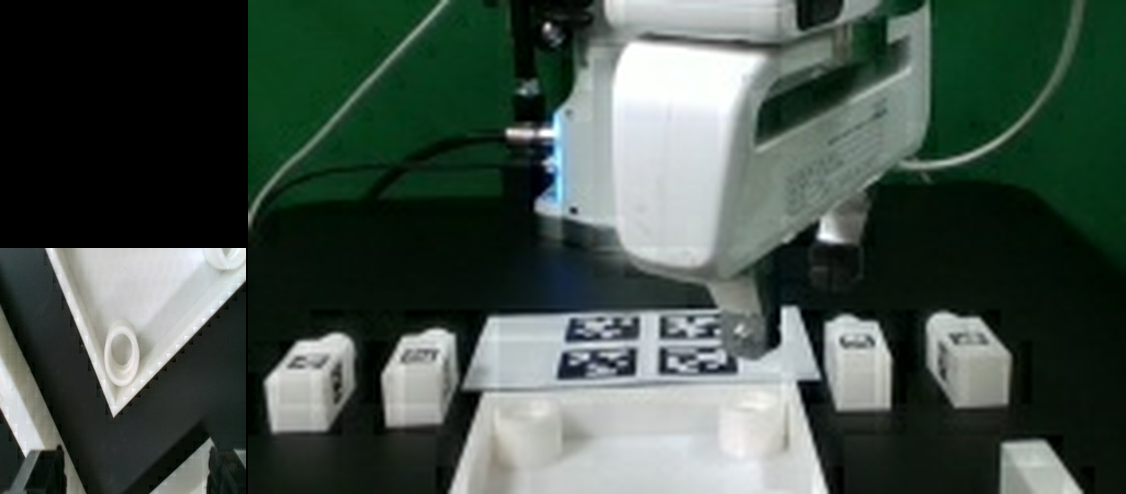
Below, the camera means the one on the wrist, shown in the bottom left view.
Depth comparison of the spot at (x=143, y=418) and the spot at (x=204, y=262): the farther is the spot at (x=143, y=418).
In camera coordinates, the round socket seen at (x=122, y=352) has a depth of 7 inches.
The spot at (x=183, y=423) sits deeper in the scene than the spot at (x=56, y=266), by 2 inches.
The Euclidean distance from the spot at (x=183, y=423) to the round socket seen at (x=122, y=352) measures 3 inches.
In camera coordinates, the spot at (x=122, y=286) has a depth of 7 inches.
